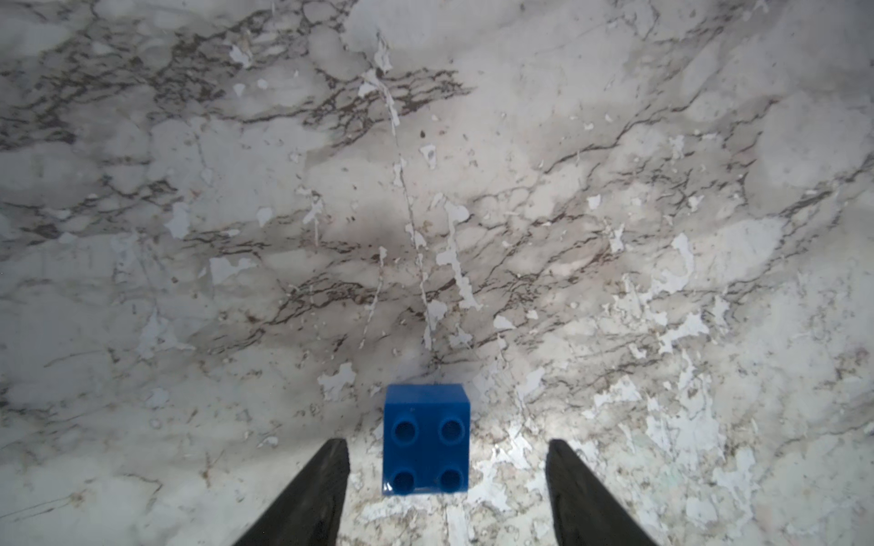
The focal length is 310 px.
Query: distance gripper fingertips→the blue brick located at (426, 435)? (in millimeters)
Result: Approximately 16 mm
